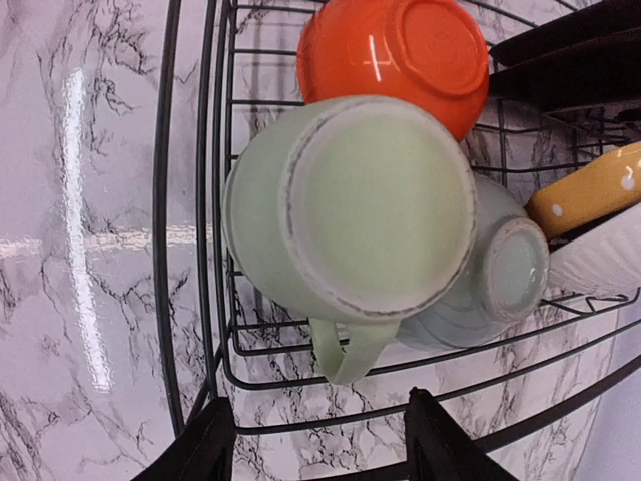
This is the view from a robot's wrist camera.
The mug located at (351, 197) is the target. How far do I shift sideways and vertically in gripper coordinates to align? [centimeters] In the tool frame, pointing the fingers straight at the mug located at (351, 197) calls for a shift of 0.7 cm to the right and 6.1 cm up.
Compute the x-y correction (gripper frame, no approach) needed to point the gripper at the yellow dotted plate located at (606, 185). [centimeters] It's 14.0 cm to the right and 5.5 cm up.
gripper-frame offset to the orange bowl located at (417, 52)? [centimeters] The hand-frame displacement from the fingertips to the orange bowl located at (417, 52) is 4.5 cm to the right, 10.2 cm up and 9.8 cm forward.
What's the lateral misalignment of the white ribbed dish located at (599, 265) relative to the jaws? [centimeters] My estimate is 14.9 cm to the right.
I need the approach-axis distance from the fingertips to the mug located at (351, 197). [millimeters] Approximately 14 mm.
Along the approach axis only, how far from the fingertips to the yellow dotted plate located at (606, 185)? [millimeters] 60 mm ahead.
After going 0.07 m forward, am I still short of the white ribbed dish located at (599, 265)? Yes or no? no
